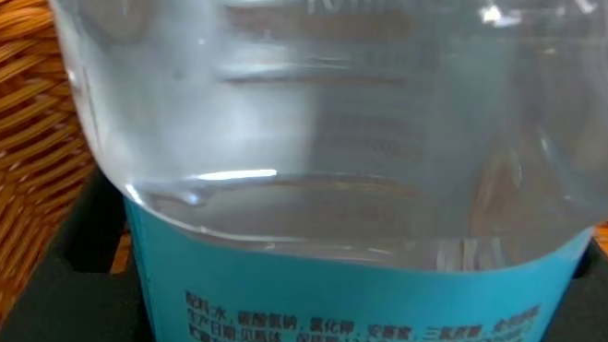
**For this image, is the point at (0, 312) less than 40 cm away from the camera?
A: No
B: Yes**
B

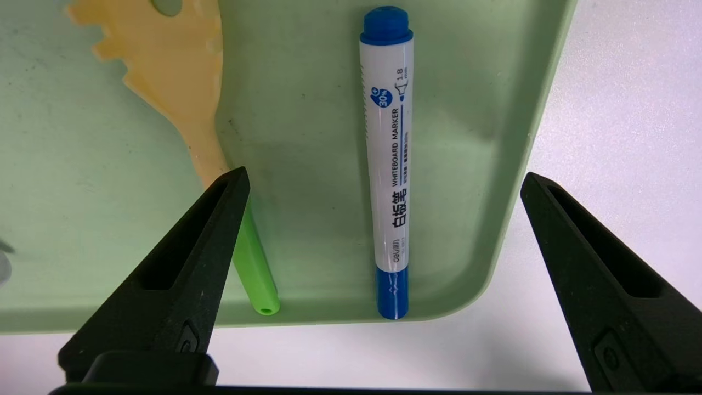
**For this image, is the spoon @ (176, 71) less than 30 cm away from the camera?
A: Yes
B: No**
A

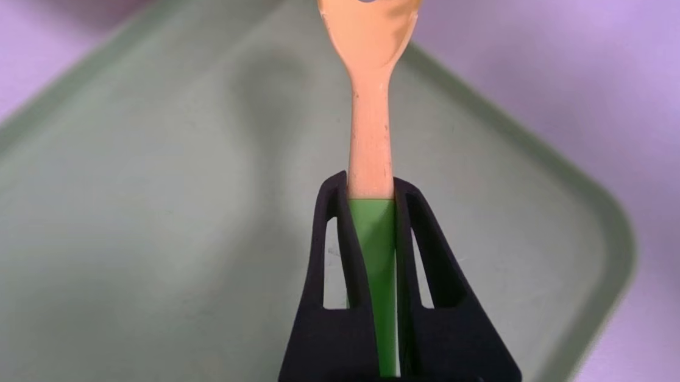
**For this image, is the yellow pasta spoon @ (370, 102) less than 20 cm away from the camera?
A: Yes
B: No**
A

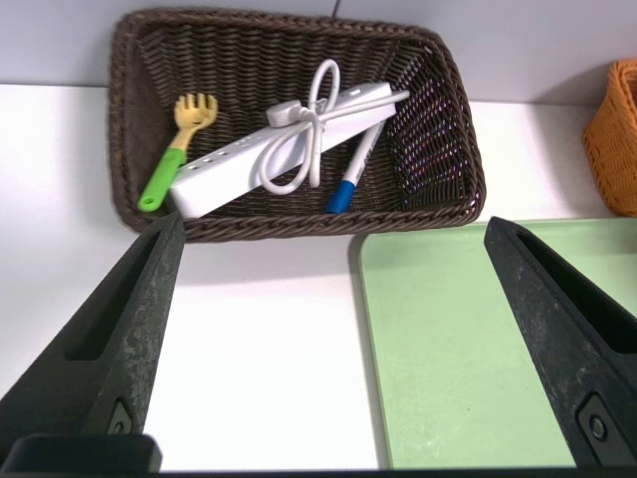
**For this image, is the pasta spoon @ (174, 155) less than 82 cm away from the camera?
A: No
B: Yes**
B

